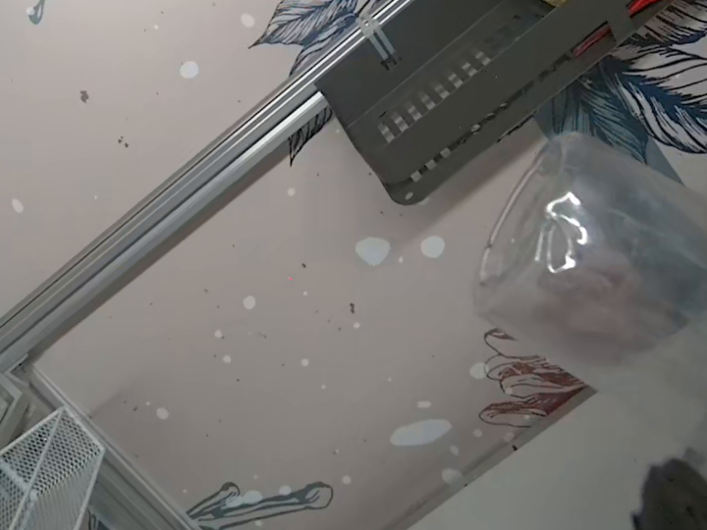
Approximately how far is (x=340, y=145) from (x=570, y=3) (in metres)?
0.26

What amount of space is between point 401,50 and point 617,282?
42.4 centimetres

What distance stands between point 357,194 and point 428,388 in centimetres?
21.9

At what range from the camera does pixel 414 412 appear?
30.06 inches

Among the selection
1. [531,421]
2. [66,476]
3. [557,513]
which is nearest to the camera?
[66,476]

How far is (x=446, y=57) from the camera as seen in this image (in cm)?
56.0

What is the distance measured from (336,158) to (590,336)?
48.3cm

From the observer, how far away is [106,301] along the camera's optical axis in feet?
2.18

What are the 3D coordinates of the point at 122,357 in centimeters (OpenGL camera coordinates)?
(-23.8, -8.4, -69.0)

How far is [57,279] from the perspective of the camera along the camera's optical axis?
62.3 centimetres

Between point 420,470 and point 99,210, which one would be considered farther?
point 420,470

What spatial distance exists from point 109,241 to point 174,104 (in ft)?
0.44

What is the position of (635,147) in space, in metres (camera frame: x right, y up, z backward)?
(0.279, 0.115, -0.678)

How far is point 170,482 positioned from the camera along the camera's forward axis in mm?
754

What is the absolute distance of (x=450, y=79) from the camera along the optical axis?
545mm

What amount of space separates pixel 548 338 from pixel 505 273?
0.065 feet

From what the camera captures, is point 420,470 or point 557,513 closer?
point 557,513

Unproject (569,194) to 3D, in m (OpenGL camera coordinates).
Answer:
(0.052, 0.017, -0.167)

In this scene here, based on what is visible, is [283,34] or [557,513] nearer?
[283,34]

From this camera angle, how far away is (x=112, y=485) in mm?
717

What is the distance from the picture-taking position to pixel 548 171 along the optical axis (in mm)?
173

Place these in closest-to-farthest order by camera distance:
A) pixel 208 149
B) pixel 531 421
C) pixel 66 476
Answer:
pixel 66 476 → pixel 208 149 → pixel 531 421

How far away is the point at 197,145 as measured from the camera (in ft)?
2.01
